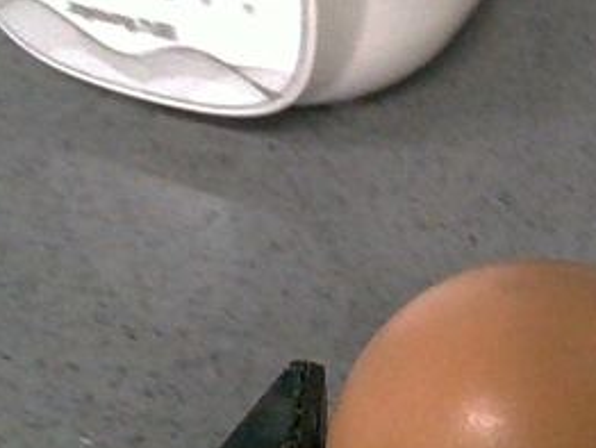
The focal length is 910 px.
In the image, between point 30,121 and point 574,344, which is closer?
point 574,344

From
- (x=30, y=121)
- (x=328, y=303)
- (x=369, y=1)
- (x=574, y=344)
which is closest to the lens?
(x=574, y=344)

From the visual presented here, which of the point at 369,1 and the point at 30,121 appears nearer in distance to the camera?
the point at 369,1

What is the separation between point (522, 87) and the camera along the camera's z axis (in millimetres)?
392

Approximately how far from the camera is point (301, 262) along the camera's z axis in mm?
333

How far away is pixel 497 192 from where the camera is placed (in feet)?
1.144

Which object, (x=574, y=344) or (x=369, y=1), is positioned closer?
(x=574, y=344)

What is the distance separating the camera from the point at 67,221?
0.359 meters

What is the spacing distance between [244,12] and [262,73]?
25mm

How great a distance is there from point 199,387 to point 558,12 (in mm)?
257

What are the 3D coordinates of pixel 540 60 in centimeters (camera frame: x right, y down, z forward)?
(11.1, -7.5, 40.3)

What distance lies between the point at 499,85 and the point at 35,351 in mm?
218

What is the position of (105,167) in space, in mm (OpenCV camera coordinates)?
(-76, -23, 378)

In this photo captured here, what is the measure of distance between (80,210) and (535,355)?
30.2 centimetres

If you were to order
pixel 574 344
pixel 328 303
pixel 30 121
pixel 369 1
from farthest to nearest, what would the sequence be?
pixel 30 121 → pixel 328 303 → pixel 369 1 → pixel 574 344

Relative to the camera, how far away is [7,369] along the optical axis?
31.4 centimetres

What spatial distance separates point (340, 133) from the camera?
38.0cm

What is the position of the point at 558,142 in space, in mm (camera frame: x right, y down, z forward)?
(108, -34, 365)

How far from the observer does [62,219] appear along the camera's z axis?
360 millimetres

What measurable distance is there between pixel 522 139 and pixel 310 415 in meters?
0.299

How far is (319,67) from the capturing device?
0.312m

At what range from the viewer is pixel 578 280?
0.085m
